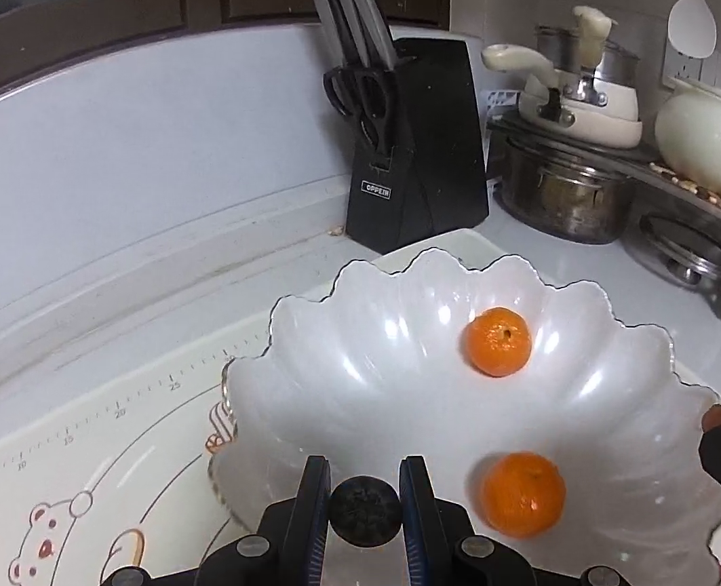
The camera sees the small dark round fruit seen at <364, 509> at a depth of 100 mm.
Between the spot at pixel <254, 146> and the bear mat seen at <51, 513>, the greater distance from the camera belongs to the spot at pixel <254, 146>.
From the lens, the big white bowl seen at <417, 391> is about 278 mm away.
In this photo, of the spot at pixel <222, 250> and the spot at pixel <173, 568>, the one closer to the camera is the spot at pixel <173, 568>.
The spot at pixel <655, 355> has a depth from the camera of 230 mm.
